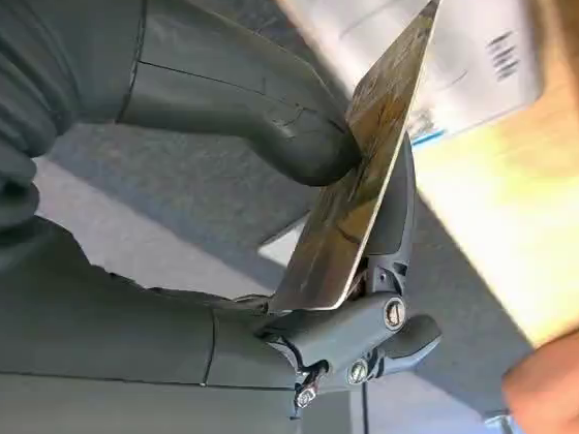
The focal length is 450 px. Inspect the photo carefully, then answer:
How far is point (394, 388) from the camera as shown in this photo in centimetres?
312.8

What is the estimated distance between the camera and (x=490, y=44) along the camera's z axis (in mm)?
192

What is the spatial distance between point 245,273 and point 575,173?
1.698 metres

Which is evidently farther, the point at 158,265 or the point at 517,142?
the point at 158,265

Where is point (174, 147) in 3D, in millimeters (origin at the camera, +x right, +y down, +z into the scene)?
(-334, -207, 1370)

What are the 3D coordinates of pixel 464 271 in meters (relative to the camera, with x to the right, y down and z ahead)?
(0.761, 0.236, 1.867)

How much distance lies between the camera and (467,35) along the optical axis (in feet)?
0.623

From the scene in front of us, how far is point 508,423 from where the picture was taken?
12.446 ft

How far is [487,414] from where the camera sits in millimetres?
3692

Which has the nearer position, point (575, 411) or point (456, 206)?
point (456, 206)

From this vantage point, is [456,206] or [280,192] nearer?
[456,206]

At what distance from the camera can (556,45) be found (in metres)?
0.221

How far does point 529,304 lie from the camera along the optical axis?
1.438ft

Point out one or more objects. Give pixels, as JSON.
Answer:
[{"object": "card", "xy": [362, 190]}]

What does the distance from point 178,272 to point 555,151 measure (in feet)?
5.884

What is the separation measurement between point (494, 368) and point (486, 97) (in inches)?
120.10

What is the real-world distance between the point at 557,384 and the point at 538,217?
0.895 ft

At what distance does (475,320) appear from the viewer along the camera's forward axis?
2245 mm
